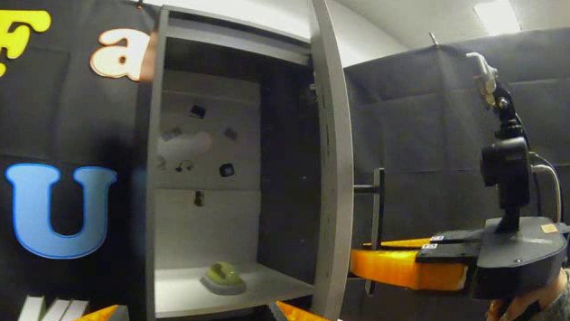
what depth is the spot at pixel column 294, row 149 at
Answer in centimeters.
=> About 72.5 centimetres.
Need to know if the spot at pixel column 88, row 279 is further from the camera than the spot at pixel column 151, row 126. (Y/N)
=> Y.
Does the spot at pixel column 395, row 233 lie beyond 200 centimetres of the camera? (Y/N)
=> N.
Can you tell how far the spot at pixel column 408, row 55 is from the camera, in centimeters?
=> About 133.6 centimetres.
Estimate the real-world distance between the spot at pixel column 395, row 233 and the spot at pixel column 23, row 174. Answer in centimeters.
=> About 143.6 centimetres.
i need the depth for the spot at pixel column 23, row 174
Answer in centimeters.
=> About 55.5 centimetres.
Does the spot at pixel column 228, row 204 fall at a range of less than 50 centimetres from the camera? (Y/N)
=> N.
